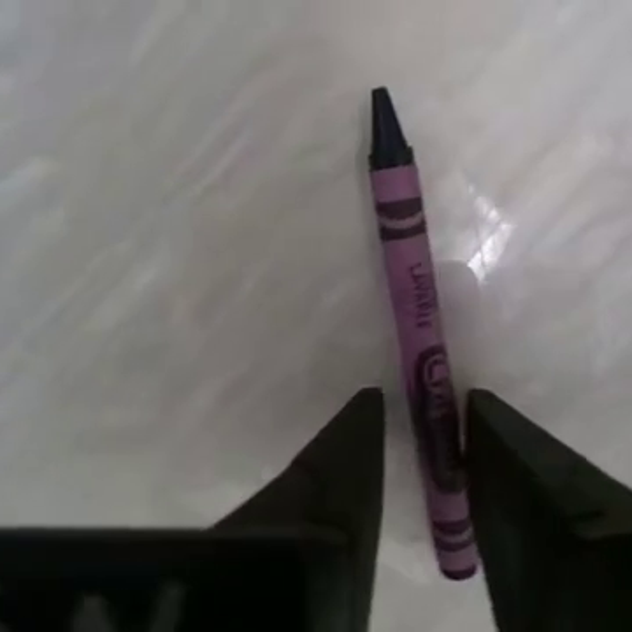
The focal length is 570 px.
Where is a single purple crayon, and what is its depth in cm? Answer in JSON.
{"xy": [406, 264], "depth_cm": 9.0}
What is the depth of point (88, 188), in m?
0.08
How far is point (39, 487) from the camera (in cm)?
9.1
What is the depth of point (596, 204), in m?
0.10
